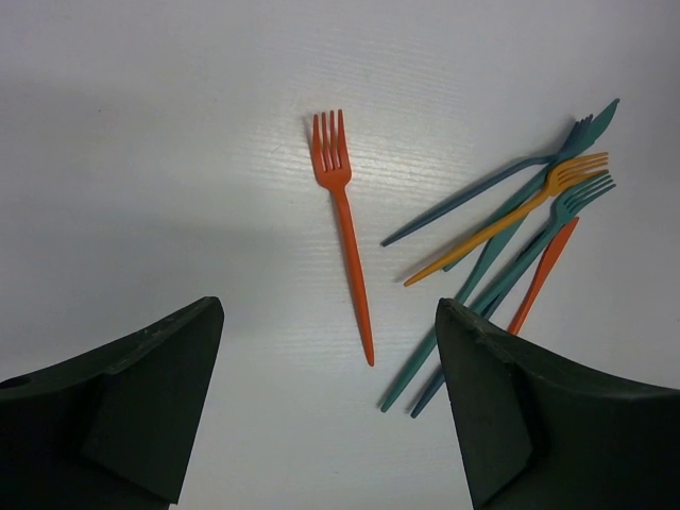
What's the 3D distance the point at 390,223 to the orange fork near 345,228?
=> ~33mm.
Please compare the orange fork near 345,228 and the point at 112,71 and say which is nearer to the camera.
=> The point at 112,71.
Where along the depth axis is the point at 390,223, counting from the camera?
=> ~280mm.
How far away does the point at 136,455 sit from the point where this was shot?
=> ~89mm.
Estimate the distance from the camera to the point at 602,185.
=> ~318mm.
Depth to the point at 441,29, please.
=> ~259mm.
